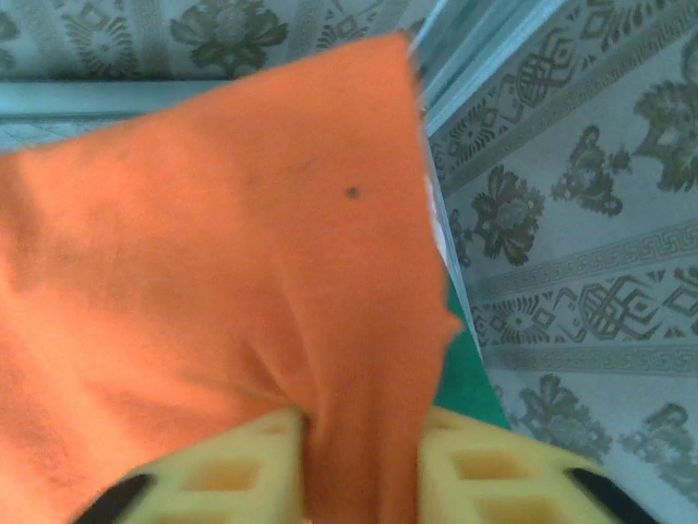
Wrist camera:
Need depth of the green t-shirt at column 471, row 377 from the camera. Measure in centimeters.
Roughly 20.4 cm
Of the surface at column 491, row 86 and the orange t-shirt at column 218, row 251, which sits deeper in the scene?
The surface at column 491, row 86
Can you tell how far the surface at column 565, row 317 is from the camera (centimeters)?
Roughly 24.8 cm
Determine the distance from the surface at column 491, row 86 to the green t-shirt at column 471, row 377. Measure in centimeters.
Roughly 19.2 cm
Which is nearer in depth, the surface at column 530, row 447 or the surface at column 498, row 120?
The surface at column 530, row 447
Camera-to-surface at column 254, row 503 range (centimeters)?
Roughly 5.7 cm
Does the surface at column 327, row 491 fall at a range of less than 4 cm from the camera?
No
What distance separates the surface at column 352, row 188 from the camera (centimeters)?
Roughly 9.8 cm
